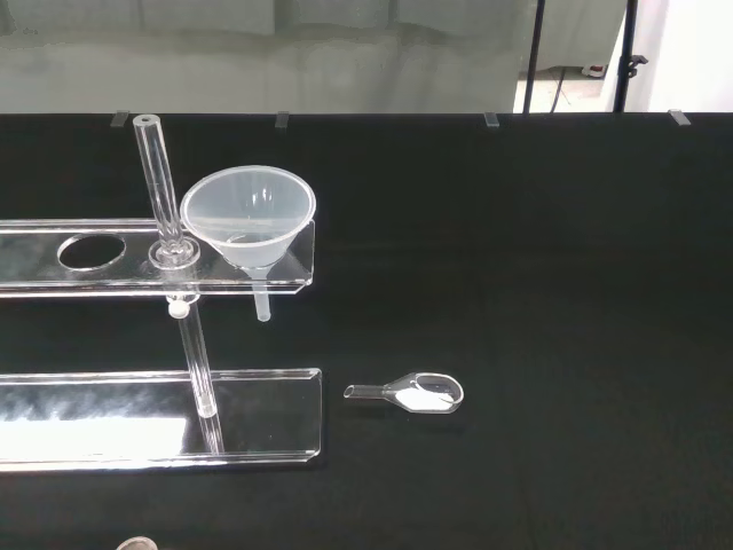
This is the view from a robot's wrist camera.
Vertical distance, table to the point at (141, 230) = 18.1 cm
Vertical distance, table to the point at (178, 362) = 0.0 cm
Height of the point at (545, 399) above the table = 0.0 cm
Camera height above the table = 49.4 cm
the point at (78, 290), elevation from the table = 17.3 cm
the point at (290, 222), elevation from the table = 20.8 cm
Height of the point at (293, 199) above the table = 21.8 cm
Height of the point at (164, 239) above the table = 19.3 cm
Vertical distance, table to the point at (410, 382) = 2.2 cm
